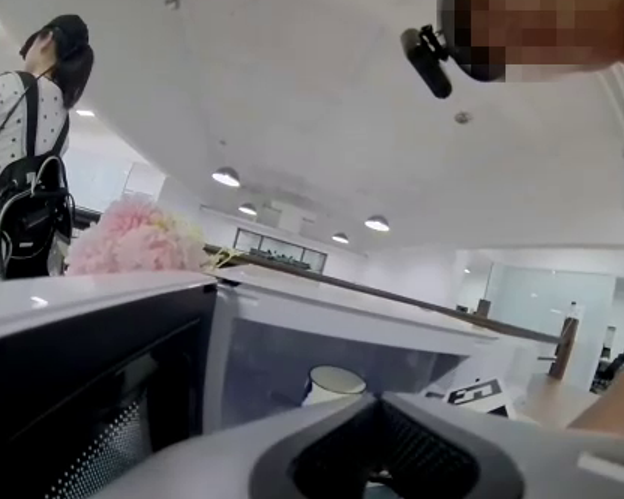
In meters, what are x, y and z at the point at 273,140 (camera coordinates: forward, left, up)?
(4.268, 0.770, 2.064)

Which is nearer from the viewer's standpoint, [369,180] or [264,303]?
[264,303]

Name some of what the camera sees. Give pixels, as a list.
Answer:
- backpack (8,177)

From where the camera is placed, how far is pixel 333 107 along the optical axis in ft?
10.30

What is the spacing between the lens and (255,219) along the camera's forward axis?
23.616 ft

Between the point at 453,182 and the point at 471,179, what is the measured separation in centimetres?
34.8

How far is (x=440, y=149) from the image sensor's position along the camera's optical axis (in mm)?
3052

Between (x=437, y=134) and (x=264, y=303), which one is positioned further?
(x=437, y=134)

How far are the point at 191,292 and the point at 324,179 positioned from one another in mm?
5228

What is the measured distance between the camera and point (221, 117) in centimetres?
392.4

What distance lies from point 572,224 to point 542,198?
0.59m

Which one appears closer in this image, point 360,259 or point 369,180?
point 369,180

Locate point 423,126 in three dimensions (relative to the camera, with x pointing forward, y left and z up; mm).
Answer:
(2818, -1480, 1818)

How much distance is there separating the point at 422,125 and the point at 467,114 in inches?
43.52

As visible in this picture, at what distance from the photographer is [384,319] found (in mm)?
210

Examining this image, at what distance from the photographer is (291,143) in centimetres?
423.5

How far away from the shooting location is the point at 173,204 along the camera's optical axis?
5759 millimetres

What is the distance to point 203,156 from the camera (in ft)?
16.97
